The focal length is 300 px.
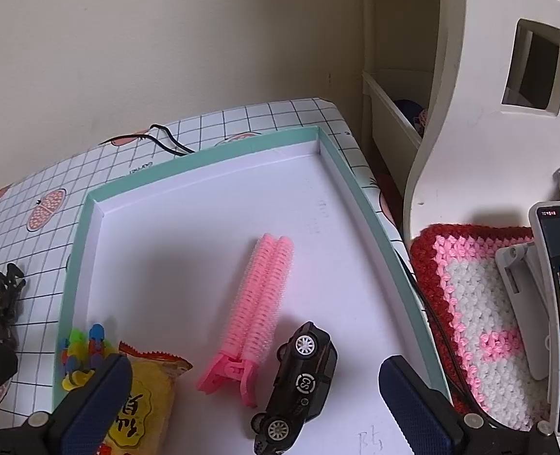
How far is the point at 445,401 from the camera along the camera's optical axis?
0.227ft

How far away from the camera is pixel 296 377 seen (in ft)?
0.42

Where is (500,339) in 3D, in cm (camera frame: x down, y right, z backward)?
(7.4, 16.8, -16.6)

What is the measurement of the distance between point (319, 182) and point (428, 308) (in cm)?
13.4

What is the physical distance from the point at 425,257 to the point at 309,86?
1.084 feet

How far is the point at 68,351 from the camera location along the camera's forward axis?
140mm

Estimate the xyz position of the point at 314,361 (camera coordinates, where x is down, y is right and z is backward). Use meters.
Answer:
(0.064, 0.018, -0.134)

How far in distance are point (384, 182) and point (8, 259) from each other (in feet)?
1.77

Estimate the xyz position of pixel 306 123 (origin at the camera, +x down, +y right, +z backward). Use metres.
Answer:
(-0.120, 0.032, -0.330)

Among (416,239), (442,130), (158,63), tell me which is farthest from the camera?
(158,63)

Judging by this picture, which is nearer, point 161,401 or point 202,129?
point 161,401

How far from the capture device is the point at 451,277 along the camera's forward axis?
19.9cm

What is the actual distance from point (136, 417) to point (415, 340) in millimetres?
162

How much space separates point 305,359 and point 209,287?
0.09 m

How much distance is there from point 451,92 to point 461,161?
61 millimetres

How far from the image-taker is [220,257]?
0.21 metres

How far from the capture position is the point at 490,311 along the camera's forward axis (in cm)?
18.1

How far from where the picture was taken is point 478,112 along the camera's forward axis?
142 mm

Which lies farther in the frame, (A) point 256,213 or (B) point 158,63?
(B) point 158,63

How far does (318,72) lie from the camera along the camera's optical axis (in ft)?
1.34

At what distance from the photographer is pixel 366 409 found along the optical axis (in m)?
0.14

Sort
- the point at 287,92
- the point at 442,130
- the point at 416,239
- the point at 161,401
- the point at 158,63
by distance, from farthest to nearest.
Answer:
1. the point at 287,92
2. the point at 158,63
3. the point at 416,239
4. the point at 442,130
5. the point at 161,401

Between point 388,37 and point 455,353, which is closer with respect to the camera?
point 455,353
